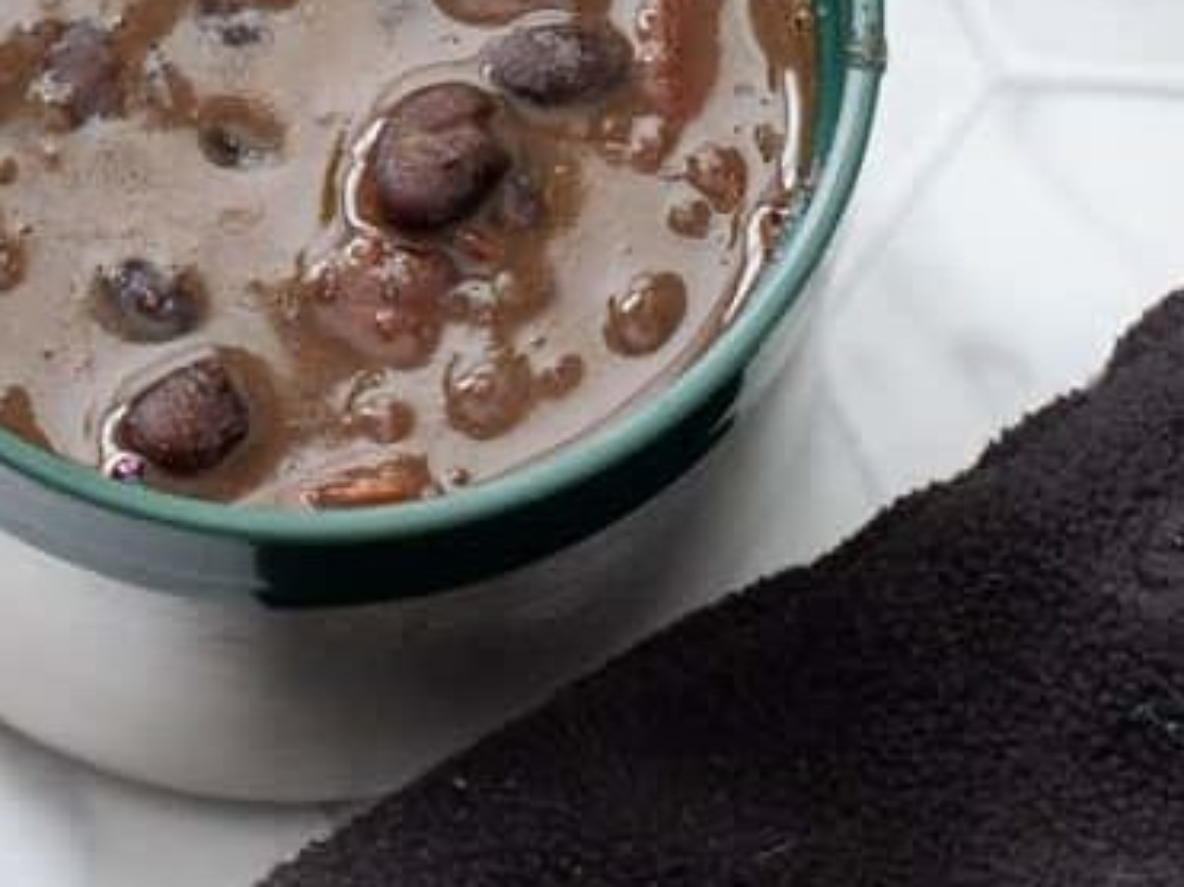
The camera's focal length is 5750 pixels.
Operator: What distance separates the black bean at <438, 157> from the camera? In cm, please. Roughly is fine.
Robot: 47 cm.
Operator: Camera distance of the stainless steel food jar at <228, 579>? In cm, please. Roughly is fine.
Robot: 46 cm.
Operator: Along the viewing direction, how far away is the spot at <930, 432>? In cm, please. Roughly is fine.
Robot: 54 cm.
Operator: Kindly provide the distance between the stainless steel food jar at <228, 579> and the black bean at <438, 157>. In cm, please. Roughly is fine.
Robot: 4 cm.
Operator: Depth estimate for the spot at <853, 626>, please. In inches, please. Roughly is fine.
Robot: 20 in.
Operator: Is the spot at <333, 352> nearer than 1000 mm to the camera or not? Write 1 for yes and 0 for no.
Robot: 1
